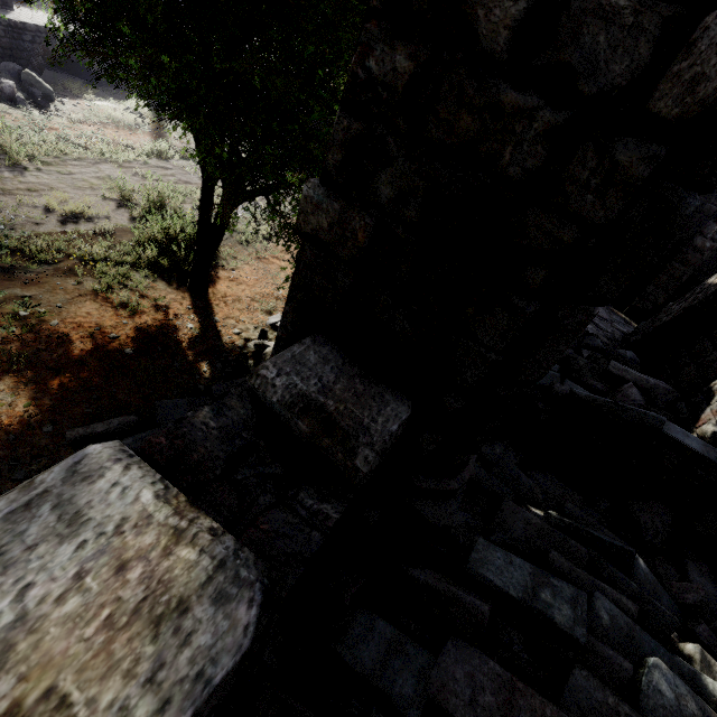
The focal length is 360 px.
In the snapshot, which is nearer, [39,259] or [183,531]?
[183,531]

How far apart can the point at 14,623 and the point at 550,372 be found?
21.3 feet

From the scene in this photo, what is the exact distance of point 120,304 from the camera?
19.8ft

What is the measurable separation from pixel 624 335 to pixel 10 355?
14361 mm

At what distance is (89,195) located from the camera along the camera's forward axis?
8.20 meters

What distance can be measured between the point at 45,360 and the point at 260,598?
5.42 metres

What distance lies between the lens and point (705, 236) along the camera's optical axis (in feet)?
38.2

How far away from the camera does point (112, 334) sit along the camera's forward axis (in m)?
5.45

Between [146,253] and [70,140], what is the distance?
6212mm

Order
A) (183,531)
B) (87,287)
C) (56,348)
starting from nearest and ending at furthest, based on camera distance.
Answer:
(183,531) < (56,348) < (87,287)

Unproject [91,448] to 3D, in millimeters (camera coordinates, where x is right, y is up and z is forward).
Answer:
(-847, -286, 1137)

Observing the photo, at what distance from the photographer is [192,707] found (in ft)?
2.67

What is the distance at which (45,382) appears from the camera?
451 cm

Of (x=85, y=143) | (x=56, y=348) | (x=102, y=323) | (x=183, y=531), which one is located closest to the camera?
(x=183, y=531)

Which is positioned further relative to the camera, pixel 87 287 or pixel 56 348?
pixel 87 287

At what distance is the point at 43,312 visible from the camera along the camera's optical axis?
5.22 meters

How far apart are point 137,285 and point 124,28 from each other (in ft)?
14.6

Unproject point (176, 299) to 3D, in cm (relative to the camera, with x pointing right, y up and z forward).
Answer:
(-338, 109, 665)

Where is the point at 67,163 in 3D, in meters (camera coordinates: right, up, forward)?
(-7.29, 4.90, 8.98)

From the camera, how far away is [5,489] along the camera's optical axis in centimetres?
352

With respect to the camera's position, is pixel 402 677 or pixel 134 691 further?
pixel 402 677

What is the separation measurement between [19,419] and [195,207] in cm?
676

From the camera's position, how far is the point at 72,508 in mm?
1003
